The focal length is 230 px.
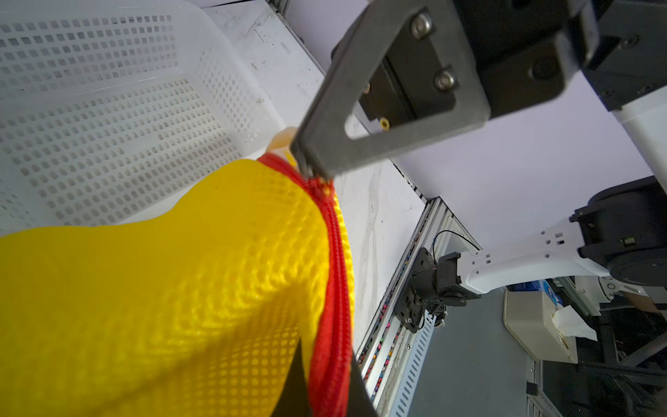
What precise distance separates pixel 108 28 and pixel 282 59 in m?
0.35

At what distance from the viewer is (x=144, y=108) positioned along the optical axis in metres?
0.39

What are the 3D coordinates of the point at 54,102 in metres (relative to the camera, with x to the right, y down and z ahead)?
(-0.380, -0.134, 0.325)

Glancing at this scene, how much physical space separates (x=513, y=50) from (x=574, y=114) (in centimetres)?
58.2

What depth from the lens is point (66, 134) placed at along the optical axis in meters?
0.32

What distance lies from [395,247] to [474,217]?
0.32 metres

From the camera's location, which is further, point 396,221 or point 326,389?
point 396,221

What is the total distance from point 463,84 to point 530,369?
38.82 inches

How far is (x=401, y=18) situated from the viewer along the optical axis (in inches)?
3.34

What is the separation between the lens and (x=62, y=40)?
296 millimetres

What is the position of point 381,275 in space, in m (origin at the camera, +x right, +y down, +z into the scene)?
(0.124, 0.151, 0.539)

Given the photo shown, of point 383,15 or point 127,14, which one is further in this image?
point 127,14

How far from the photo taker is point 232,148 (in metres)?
0.45

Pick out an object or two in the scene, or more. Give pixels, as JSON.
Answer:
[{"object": "yellow mesh", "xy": [181, 288]}]

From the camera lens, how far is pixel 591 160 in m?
0.50

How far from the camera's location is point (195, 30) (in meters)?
0.39

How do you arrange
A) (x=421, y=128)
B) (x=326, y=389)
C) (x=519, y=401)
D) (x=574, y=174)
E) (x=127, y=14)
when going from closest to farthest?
1. (x=326, y=389)
2. (x=421, y=128)
3. (x=127, y=14)
4. (x=574, y=174)
5. (x=519, y=401)

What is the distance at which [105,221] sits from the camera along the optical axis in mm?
318
